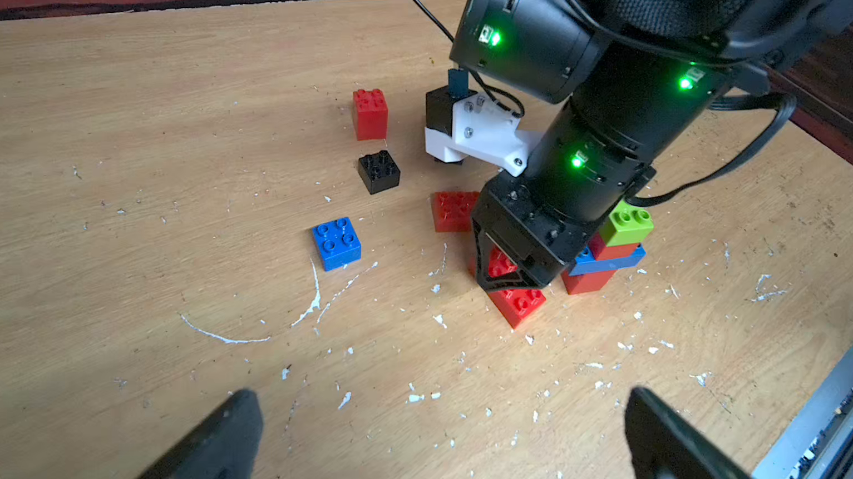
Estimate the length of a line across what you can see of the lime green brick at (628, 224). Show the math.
Physical span ≈ 3.6 cm
Opposite edges: (610, 246), (642, 209)
Span in the image = √((642 - 610)² + (246 - 209)²) = 49 px
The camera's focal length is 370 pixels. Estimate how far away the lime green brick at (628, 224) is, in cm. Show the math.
Depth = focal length × physical span / span in the image = 370 × 3.6 / 49 = 27.2 cm
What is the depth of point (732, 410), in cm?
30.6
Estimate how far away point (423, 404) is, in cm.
26.6
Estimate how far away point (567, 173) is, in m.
0.21
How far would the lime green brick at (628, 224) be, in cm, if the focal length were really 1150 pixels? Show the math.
Depth = focal length × physical span / span in the image = 1150 × 3.6 / 49 = 84.5 cm
